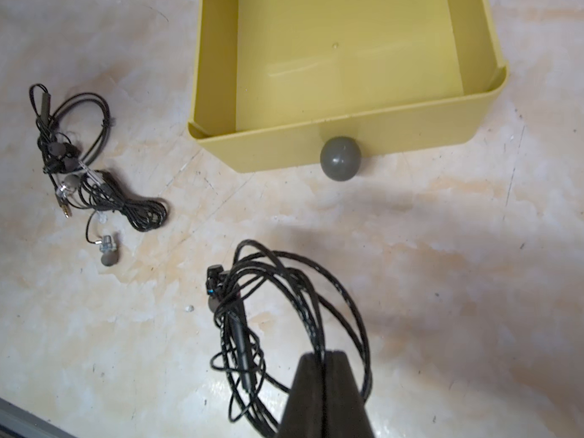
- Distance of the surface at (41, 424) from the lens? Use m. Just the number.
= 0.250
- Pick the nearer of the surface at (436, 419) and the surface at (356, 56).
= surface at (436, 419)
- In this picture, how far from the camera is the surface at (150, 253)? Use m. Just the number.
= 0.258
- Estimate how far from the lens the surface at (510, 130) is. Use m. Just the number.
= 0.189
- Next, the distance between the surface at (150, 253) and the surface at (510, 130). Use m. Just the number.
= 0.300
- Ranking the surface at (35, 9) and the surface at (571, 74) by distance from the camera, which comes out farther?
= surface at (35, 9)
